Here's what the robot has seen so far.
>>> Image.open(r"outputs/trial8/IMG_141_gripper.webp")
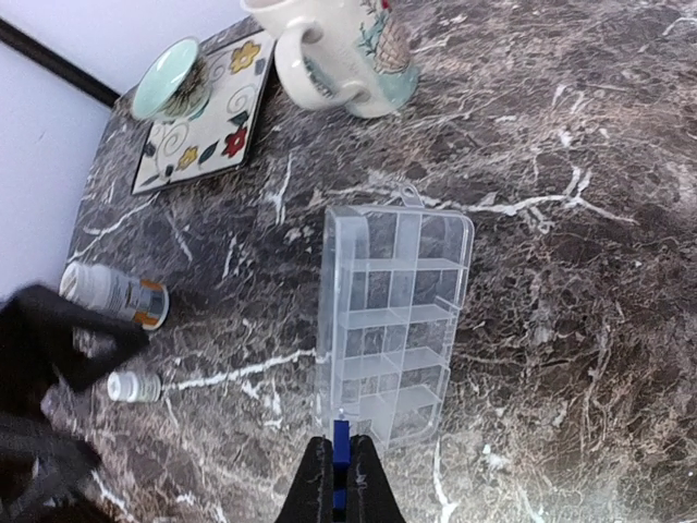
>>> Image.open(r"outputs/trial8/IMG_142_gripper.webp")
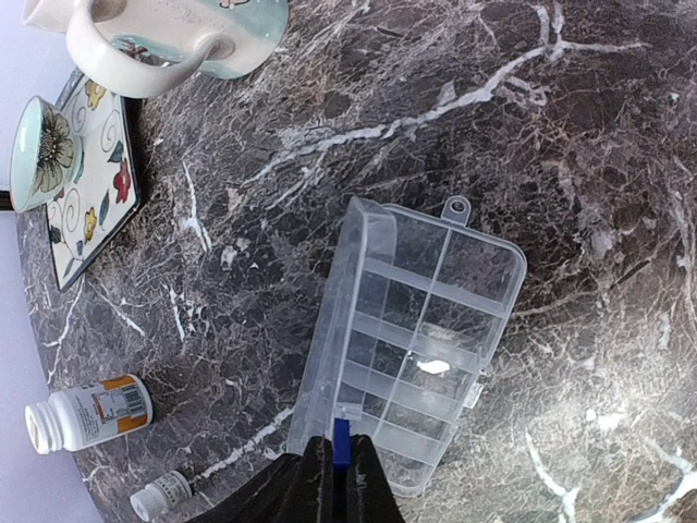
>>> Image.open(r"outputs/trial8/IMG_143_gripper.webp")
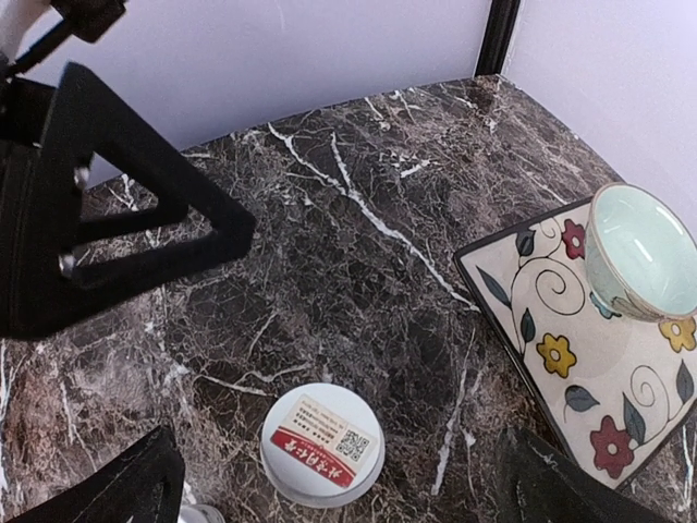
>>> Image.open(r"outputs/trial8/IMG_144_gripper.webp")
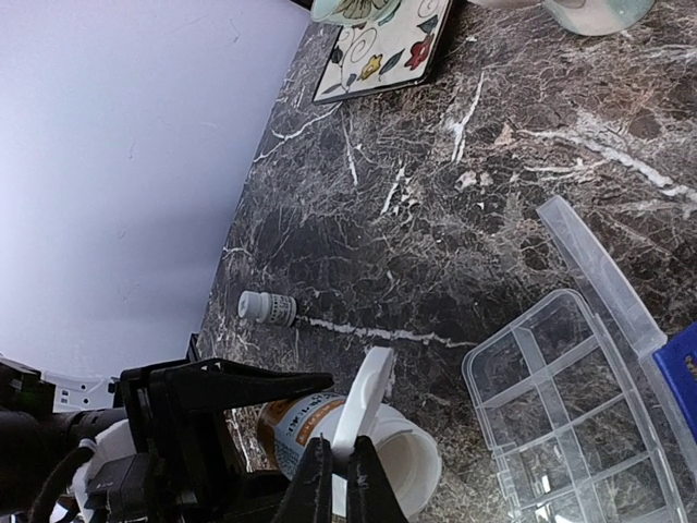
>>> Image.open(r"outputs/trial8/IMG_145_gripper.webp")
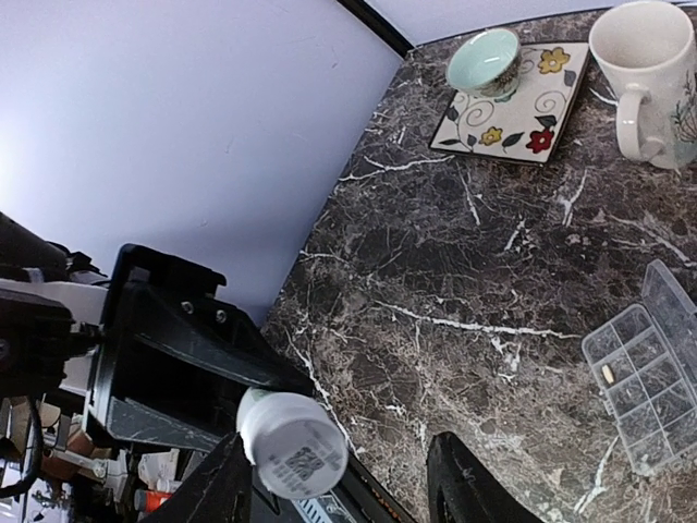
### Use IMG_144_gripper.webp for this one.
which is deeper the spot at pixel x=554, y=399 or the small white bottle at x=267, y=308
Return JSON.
{"answer": "small white bottle at x=267, y=308"}

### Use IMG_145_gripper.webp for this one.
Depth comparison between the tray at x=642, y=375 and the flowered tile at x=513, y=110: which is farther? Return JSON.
{"answer": "flowered tile"}

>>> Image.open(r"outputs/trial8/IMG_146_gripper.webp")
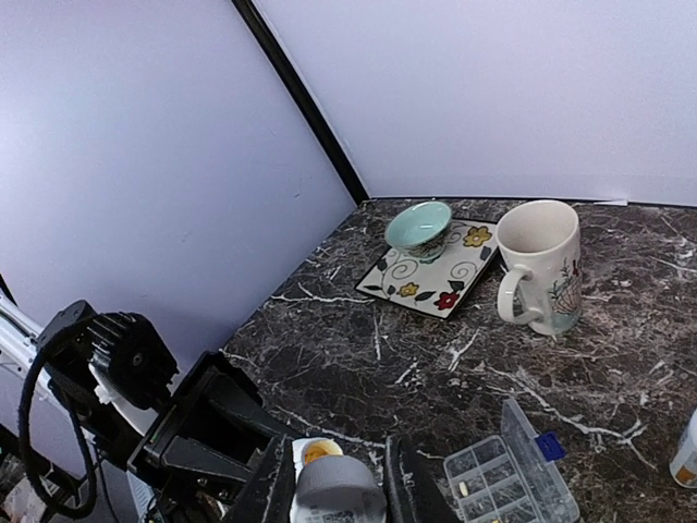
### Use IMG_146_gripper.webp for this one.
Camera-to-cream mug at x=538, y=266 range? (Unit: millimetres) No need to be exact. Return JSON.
{"answer_mm": 326}

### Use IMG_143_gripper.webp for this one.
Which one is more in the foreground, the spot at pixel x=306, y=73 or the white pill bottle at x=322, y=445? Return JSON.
{"answer": "white pill bottle at x=322, y=445"}

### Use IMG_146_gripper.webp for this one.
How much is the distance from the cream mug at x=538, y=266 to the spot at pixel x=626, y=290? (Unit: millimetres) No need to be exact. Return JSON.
{"answer_mm": 174}

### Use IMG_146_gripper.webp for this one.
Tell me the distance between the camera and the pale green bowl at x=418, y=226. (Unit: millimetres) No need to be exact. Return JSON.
{"answer_mm": 634}

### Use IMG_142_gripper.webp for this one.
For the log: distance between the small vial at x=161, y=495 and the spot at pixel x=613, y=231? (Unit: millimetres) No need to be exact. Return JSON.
{"answer_mm": 347}

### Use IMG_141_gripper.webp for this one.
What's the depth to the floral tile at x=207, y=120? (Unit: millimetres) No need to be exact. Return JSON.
{"answer_mm": 404}

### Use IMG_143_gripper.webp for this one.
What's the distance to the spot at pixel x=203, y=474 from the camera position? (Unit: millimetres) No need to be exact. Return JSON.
{"answer_mm": 191}

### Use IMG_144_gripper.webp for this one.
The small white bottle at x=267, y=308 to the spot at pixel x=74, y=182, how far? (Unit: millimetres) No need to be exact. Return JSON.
{"answer_mm": 477}

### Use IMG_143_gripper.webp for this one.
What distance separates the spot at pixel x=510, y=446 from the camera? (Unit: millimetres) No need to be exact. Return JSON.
{"answer_mm": 89}

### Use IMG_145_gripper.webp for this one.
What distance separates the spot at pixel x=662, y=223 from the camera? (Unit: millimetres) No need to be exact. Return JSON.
{"answer_mm": 249}

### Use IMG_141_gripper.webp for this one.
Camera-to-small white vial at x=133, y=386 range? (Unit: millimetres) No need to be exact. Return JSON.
{"answer_mm": 305}

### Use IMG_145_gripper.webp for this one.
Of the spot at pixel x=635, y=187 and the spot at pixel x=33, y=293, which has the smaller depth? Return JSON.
{"answer": "spot at pixel x=33, y=293"}

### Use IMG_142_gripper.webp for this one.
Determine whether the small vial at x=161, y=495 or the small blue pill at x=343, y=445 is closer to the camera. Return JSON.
{"answer": "small blue pill"}

